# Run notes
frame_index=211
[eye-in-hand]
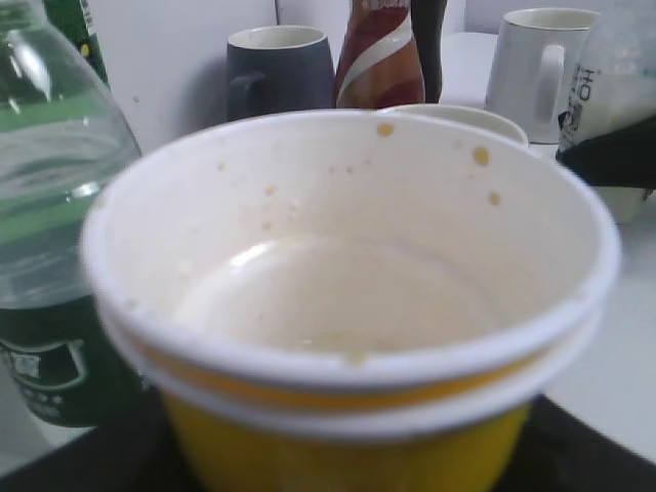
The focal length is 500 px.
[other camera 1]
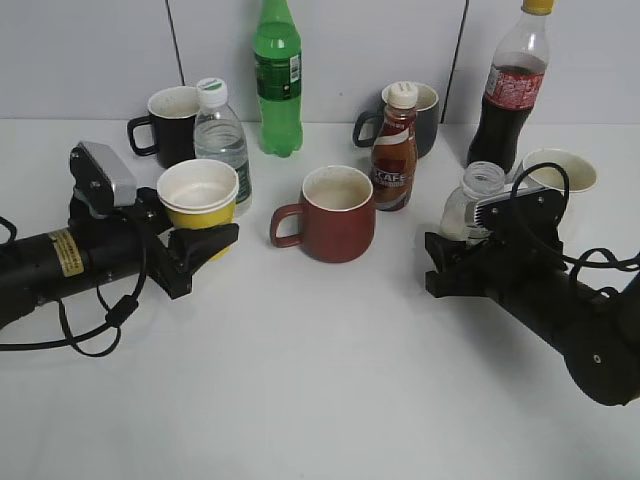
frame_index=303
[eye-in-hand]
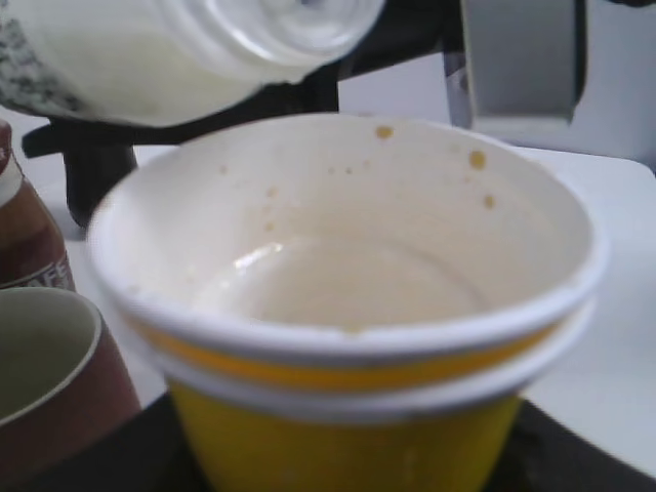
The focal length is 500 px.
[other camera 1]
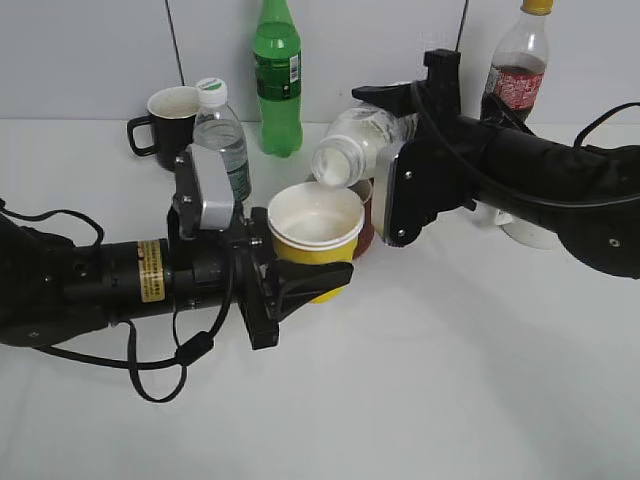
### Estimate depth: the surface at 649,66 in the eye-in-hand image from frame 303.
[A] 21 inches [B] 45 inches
[A]

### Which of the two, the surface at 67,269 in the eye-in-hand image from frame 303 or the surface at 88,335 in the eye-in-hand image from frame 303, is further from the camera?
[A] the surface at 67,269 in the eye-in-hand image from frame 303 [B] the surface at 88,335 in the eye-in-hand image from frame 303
[A]

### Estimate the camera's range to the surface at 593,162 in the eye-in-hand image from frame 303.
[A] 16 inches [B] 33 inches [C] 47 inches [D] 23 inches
[D]

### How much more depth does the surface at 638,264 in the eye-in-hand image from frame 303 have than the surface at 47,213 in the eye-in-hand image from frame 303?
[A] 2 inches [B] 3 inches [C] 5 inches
[C]

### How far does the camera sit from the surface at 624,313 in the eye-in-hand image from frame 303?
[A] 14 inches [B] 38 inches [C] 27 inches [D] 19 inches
[A]

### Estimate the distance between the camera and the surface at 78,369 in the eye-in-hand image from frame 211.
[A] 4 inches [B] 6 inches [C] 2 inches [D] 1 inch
[B]

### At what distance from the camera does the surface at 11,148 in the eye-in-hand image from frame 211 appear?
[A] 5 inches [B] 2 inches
[A]

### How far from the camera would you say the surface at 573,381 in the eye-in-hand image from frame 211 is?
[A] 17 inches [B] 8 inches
[B]

